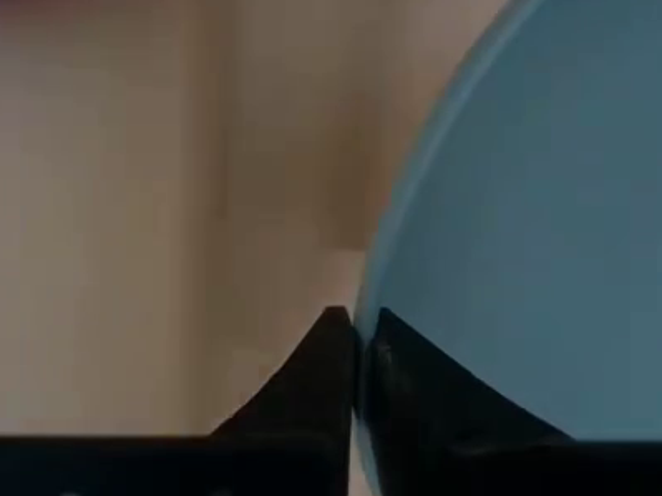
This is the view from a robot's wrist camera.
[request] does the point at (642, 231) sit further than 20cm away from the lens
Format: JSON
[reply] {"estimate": false}
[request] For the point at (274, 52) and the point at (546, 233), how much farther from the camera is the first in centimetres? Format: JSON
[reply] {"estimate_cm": 10}
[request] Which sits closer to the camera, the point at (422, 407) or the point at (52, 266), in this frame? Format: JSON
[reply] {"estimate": "point at (422, 407)"}
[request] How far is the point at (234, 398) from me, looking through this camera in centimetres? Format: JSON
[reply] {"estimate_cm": 25}
